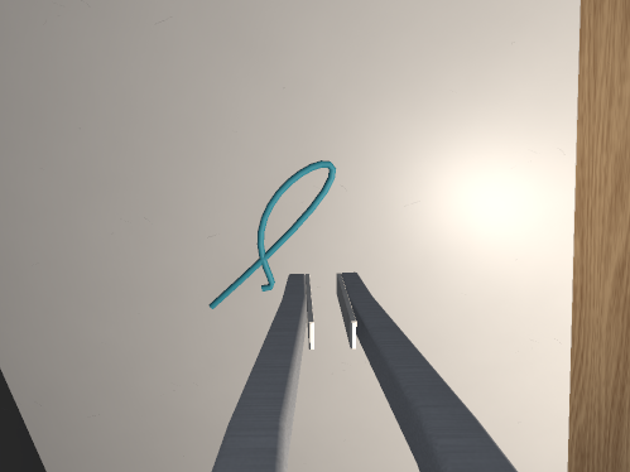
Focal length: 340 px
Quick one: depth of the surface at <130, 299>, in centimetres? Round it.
29cm
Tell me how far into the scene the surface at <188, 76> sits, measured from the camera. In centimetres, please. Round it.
24cm
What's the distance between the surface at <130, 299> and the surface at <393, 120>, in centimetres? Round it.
27cm
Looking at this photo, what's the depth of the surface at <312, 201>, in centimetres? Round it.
27cm
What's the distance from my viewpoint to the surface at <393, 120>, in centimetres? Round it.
25cm
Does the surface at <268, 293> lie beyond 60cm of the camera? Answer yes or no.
No
